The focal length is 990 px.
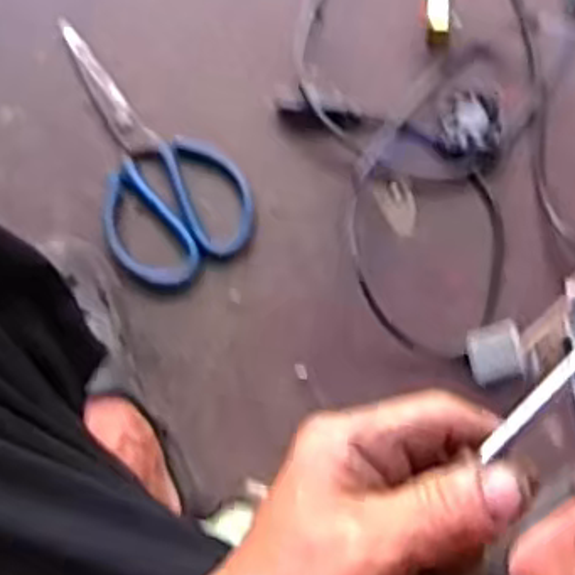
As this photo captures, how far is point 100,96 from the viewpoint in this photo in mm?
785

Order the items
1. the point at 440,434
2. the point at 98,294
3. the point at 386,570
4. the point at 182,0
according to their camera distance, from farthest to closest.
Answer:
the point at 182,0
the point at 98,294
the point at 440,434
the point at 386,570

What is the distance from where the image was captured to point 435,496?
329mm

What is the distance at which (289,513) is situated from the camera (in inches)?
13.00

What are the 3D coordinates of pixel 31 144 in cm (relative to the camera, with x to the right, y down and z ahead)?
(-20.0, -11.2, 78.1)

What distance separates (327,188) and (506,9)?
213 mm

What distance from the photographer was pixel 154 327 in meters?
0.778

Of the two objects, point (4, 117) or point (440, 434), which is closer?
point (440, 434)

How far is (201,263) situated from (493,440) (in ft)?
1.494

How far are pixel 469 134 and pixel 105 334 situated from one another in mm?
319

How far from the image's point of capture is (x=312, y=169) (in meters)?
0.778

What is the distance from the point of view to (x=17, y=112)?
0.783 m

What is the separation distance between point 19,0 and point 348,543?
621 millimetres

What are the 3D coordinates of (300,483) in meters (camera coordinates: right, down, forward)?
(0.005, 0.064, 0.334)

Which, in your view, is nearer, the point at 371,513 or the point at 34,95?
the point at 371,513

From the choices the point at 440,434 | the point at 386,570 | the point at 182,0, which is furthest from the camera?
the point at 182,0

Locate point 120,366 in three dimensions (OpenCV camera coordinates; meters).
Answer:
(-0.117, 0.055, 0.716)

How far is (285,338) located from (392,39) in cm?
25.7

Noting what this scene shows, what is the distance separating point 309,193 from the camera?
2.551 feet

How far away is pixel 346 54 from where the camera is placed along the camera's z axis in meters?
0.793

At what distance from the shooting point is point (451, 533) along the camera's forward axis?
0.323m

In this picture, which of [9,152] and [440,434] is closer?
[440,434]

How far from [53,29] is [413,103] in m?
0.297
